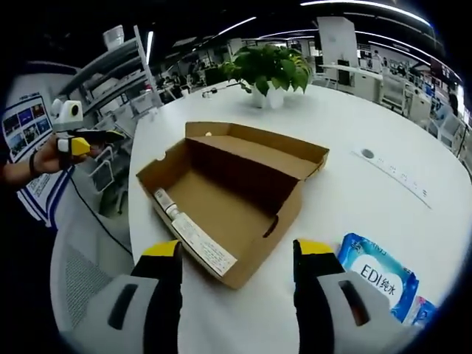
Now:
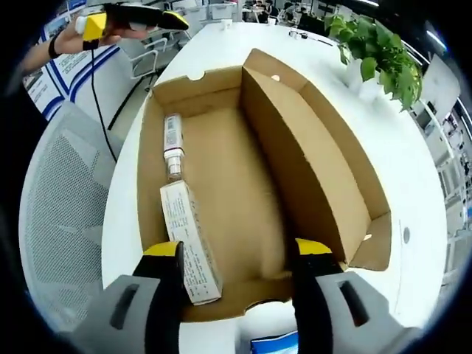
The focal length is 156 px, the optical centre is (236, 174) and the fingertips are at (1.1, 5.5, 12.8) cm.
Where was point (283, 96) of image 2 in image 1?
[219, 141]
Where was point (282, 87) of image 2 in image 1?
[215, 137]
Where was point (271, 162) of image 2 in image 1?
[235, 187]
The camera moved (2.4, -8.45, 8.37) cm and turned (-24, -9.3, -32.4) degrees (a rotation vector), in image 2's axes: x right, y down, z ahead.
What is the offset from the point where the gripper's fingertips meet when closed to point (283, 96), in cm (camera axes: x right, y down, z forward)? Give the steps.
In image 1: (219, 141)
Lens distortion: too large to triangulate
Depth by eye: about 20.3 cm
Right of the camera: about 6.9 cm
Down from the camera: about -11.5 cm
From the fingertips = (right, down, depth) - fingertips = (6.9, -11.5, 20.3) - (1.1, 5.5, 12.8) = (5.8, -17.0, 7.5) cm
Between the fingers? no
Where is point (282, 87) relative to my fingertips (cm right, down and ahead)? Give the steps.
In image 1: (215, 137)
Lens distortion: too large to triangulate
Depth by eye: about 23.3 cm
Right of the camera: about 7.9 cm
Down from the camera: about -15.1 cm
From the fingertips = (right, down, depth) - fingertips = (7.9, -15.1, 23.3) - (1.1, 5.5, 12.8) = (6.8, -20.6, 10.5) cm
Between the fingers? no
